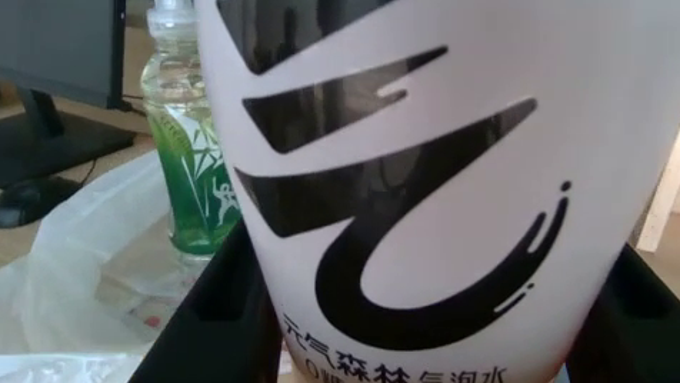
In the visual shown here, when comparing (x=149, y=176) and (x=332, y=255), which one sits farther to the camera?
(x=149, y=176)

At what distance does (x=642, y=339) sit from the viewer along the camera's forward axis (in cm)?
6.9

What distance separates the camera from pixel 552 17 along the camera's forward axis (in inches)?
1.84

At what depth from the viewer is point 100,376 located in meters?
0.236

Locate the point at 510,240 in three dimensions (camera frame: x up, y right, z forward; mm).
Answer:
(-7, 23, 60)

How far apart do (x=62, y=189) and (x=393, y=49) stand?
0.572m

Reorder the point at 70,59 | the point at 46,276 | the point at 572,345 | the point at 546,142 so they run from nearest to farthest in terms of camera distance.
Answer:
1. the point at 546,142
2. the point at 572,345
3. the point at 46,276
4. the point at 70,59

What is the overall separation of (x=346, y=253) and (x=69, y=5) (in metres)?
0.542

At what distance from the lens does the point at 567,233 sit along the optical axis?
2.37 inches

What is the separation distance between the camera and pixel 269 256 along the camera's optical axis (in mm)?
76

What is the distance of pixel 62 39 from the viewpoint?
50.7 cm

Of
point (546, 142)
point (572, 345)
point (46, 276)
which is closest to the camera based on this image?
point (546, 142)

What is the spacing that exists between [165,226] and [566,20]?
1.448ft

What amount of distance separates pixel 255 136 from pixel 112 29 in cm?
47.9

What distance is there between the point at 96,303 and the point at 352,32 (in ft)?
1.231

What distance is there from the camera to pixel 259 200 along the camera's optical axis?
0.069 metres

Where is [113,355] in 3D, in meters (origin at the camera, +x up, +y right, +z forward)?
(-0.084, -0.116, 0.248)

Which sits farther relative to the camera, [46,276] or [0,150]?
[0,150]

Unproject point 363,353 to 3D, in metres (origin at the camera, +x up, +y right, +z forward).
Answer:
(-0.026, 0.004, 0.073)

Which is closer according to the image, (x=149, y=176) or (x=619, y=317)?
(x=619, y=317)

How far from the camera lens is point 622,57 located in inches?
1.94

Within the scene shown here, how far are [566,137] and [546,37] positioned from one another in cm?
1.2

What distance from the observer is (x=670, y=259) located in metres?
0.424
